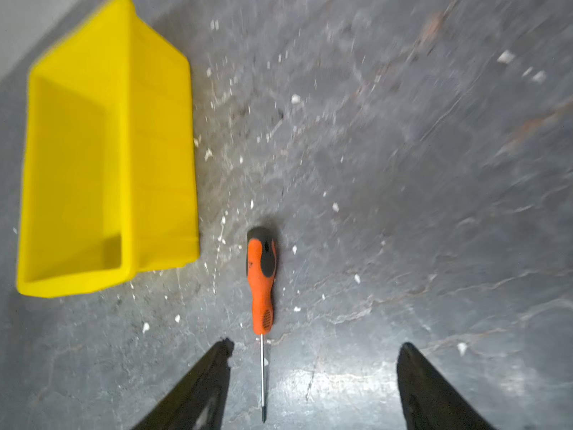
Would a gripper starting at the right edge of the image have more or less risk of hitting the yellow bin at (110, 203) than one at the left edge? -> less
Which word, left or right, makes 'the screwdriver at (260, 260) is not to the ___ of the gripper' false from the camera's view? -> left
